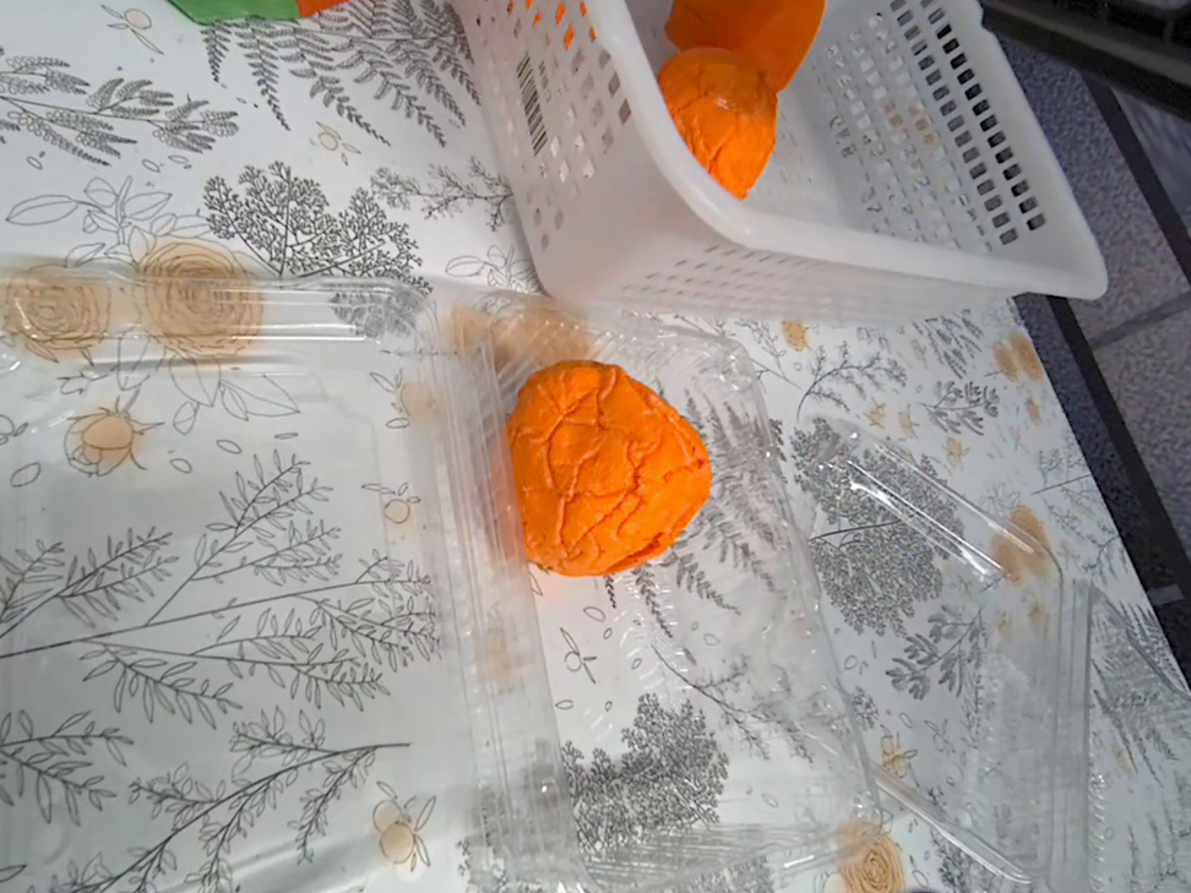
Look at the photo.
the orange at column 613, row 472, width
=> 0.062 m
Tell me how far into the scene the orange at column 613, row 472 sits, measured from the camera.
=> 0.252 m
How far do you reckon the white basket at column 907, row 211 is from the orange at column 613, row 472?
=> 0.355 m
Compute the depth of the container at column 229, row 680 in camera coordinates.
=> 0.223 m
